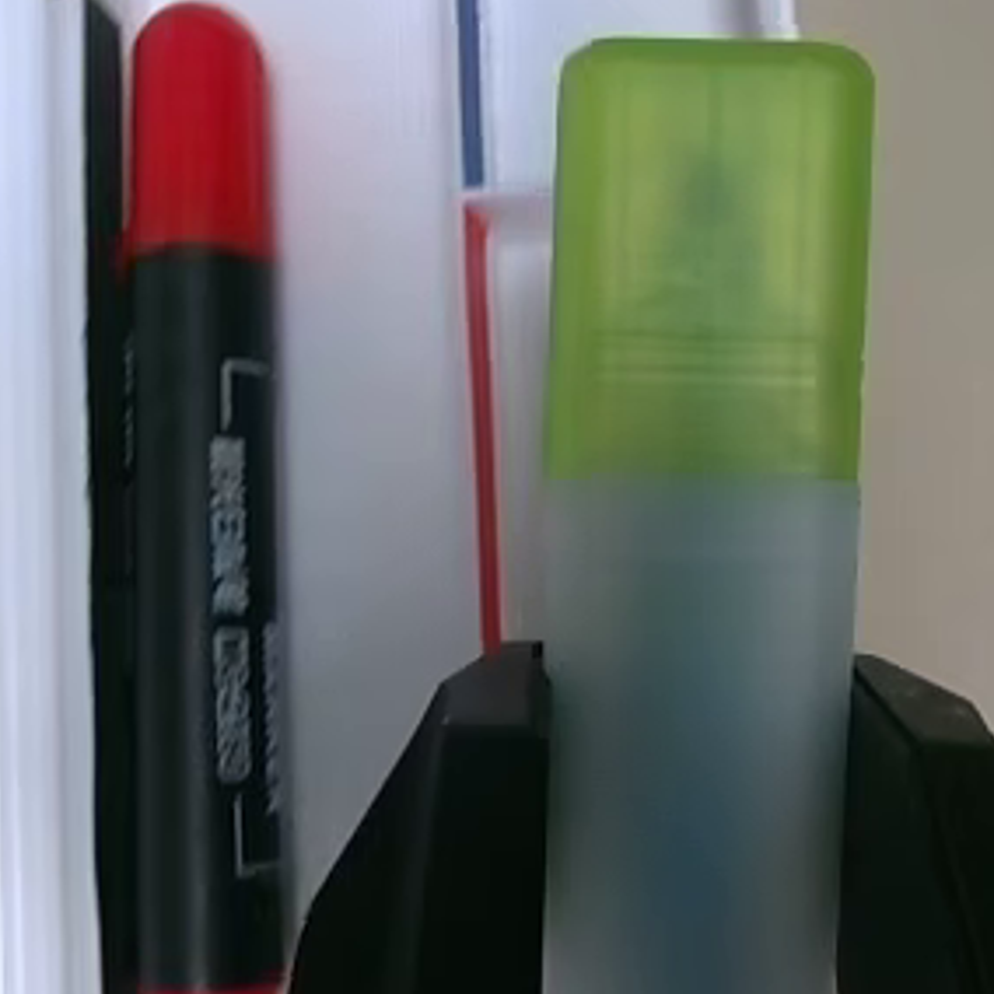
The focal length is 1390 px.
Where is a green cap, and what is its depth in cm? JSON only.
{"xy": [712, 187], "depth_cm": 11.0}
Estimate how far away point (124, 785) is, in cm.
16.3
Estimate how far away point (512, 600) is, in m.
0.17
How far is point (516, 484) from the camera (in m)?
0.17
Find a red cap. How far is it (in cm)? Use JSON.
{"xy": [197, 64], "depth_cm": 16.9}
